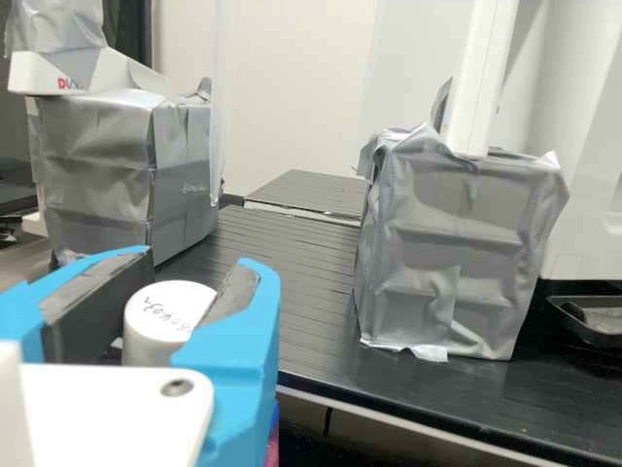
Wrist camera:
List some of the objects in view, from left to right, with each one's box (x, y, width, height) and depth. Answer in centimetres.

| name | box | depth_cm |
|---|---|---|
| silver tape-wrapped box | [27, 89, 191, 175] | 28.0 |
| silver tape-wrapped box | [355, 125, 214, 235] | 22.6 |
| black plastic tray | [547, 296, 75, 52] | 25.2 |

